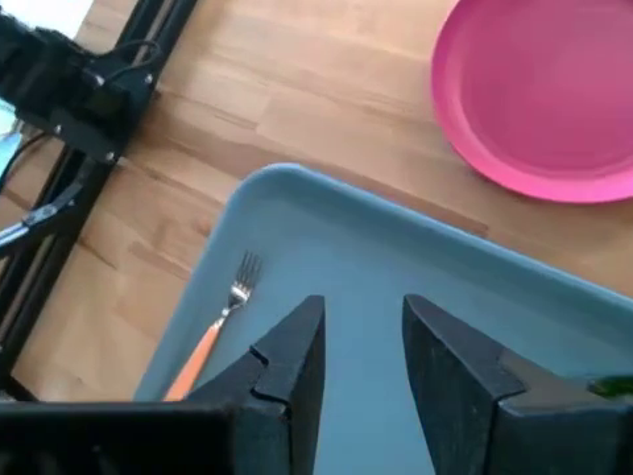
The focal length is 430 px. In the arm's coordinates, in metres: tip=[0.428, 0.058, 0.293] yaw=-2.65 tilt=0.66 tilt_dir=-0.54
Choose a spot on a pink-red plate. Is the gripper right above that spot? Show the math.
Pink-red plate: at (588, 86)
Where the gripper would land: (464, 319)
Error right in the image ≈ 0.118 m
Error up in the image ≈ 0.206 m
Image right, in the arm's axes = (cos(yaw), sin(yaw)) = (cos(-2.65), sin(-2.65)) = (-0.882, -0.472)
Image up, in the arm's axes = (-sin(yaw), cos(yaw)) = (0.472, -0.882)
Move = error right × image right + error up × image up = 0.118 × (-0.882, -0.472) + 0.206 × (0.472, -0.882) = (-0.007, -0.237) m
Target = tip + move = (0.428, 0.058) + (-0.007, -0.237) = (0.421, -0.179) m
Distance to move = √((-0.007)² + (-0.237)²) = 0.237 m
Lined up (within 0.02 m)? 0.237 ≥ 0.02, so no
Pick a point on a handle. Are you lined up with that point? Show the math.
Handle: at (193, 367)
Where the gripper would land: (464, 319)
Error right in the image ≈ -0.277 m
Error up in the image ≈ -0.052 m
Image right, in the arm's axes = (cos(yaw), sin(yaw)) = (cos(-2.65), sin(-2.65)) = (-0.882, -0.472)
Image up, in the arm's axes = (-sin(yaw), cos(yaw)) = (0.472, -0.882)
Move = error right × image right + error up × image up = -0.277 × (-0.882, -0.472) + (-0.052) × (0.472, -0.882) = (0.220, 0.177) m
Target = tip + move = (0.428, 0.058) + (0.220, 0.177) = (0.648, 0.235) m
Distance to move = √(0.220² + 0.177²) = 0.282 m
Lined up (within 0.02 m)? 0.282 ≥ 0.02, so no
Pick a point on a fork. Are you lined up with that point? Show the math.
Fork: at (248, 272)
Where the gripper would land: (464, 319)
Error right in the image ≈ -0.218 m
Error up in the image ≈ 0.048 m
Image right, in the arm's axes = (cos(yaw), sin(yaw)) = (cos(-2.65), sin(-2.65)) = (-0.882, -0.472)
Image up, in the arm's axes = (-sin(yaw), cos(yaw)) = (0.472, -0.882)
Move = error right × image right + error up × image up = -0.218 × (-0.882, -0.472) + 0.048 × (0.472, -0.882) = (0.215, 0.061) m
Target = tip + move = (0.428, 0.058) + (0.215, 0.061) = (0.643, 0.119) m
Distance to move = √(0.215² + 0.061²) = 0.223 m
Lined up (within 0.02 m)? 0.223 ≥ 0.02, so no
